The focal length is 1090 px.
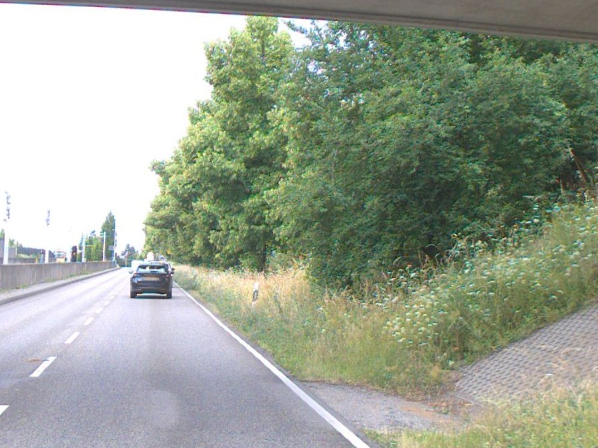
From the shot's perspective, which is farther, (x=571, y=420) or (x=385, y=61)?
(x=385, y=61)

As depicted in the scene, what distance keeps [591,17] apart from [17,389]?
864cm

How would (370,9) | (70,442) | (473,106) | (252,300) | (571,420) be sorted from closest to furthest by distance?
(571,420), (70,442), (370,9), (473,106), (252,300)

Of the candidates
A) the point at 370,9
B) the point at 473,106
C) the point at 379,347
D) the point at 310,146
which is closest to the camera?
the point at 370,9

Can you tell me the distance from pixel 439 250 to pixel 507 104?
3.18 metres

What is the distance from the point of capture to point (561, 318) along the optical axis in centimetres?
1570

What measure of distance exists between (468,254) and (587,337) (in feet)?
20.6

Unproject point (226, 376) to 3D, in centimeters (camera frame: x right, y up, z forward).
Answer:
(-98, -198, 1481)

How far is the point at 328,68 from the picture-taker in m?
22.3

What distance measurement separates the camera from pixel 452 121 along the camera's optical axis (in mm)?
20300

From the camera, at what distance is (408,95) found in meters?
20.2

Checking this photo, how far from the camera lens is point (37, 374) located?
14429 mm

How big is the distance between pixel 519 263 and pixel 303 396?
534cm

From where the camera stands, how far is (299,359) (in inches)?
694

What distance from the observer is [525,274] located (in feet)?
53.9

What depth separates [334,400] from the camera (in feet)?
42.1

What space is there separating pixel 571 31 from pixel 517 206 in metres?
5.71

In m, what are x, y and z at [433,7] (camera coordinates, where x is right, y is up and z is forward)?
(1.75, 2.72, 14.80)

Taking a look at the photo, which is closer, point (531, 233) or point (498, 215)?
point (531, 233)

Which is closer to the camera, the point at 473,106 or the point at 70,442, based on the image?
the point at 70,442

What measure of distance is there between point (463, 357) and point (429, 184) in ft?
18.8

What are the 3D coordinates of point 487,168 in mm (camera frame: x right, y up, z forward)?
(3438, 966, 20571)

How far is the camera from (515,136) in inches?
800
